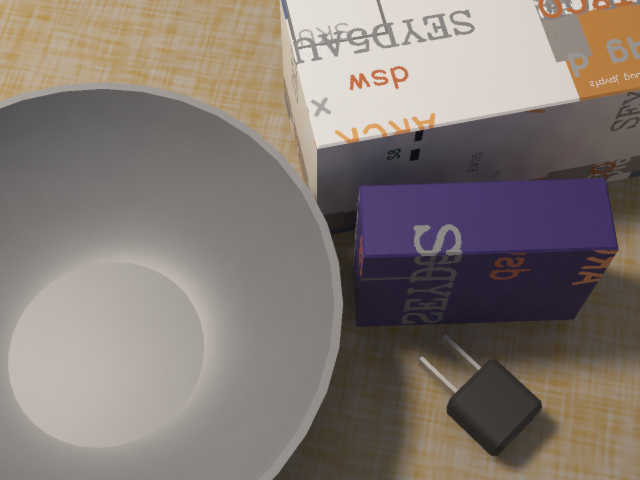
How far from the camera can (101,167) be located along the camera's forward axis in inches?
15.67

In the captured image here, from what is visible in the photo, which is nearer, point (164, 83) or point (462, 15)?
point (462, 15)

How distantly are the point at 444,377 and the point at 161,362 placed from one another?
0.351ft

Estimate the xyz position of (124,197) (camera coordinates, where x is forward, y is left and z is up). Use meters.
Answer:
(0.402, 0.078, 0.017)

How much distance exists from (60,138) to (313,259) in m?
0.11

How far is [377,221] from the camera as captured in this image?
0.34 m

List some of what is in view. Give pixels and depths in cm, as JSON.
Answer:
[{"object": "plug", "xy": [487, 401], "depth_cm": 36.6}]

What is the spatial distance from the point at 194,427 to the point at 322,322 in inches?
2.61

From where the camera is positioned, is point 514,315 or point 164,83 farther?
point 164,83

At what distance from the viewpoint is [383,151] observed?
358 mm

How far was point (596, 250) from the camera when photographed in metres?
0.34

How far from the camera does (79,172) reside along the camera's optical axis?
0.40 m

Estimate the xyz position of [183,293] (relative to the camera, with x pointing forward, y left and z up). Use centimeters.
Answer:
(39.7, 5.4, -2.1)

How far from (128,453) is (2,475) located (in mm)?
44

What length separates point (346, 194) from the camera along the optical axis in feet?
1.25

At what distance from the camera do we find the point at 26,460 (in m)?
0.37

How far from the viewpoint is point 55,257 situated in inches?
15.81

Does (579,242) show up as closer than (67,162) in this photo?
Yes
